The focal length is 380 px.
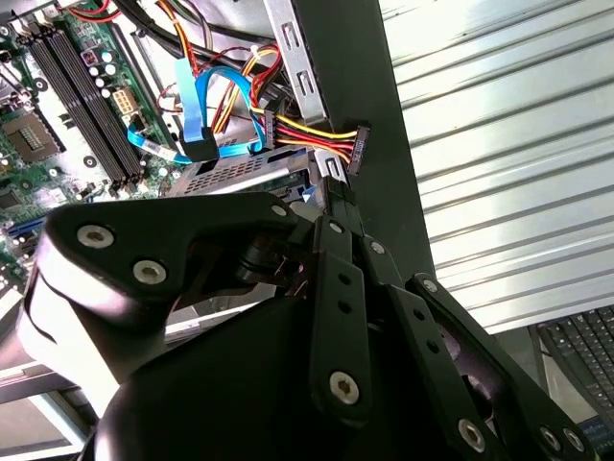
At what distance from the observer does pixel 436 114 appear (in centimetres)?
36.5

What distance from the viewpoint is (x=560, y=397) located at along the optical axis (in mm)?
728

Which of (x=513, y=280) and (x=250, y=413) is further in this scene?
(x=513, y=280)

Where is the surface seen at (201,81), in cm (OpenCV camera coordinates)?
(-5.0, -7.1, 18.3)

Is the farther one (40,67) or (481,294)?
(481,294)

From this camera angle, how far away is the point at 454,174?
0.396 meters

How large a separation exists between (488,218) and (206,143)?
1.179 ft

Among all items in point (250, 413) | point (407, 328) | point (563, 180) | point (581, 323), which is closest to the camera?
point (250, 413)

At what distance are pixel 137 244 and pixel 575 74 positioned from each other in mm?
416

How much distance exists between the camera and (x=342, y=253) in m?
0.117

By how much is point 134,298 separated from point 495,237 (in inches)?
17.55

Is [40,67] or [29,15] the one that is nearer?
[29,15]

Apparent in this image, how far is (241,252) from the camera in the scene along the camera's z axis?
0.360 feet

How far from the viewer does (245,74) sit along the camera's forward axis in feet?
0.863

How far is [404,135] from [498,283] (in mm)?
349

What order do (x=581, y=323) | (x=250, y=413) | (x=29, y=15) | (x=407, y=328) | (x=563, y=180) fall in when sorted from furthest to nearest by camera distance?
(x=581, y=323)
(x=563, y=180)
(x=29, y=15)
(x=407, y=328)
(x=250, y=413)

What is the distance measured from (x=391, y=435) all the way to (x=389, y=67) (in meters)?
0.161

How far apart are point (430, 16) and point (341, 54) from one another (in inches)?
7.73

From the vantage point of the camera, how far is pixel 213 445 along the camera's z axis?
0.178 ft

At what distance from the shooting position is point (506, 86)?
13.83 inches

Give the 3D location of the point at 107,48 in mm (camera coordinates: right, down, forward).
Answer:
(-165, -150, 313)

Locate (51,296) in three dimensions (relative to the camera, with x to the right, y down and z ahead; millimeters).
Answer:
(-47, 12, 69)

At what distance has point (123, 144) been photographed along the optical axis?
1.141 ft
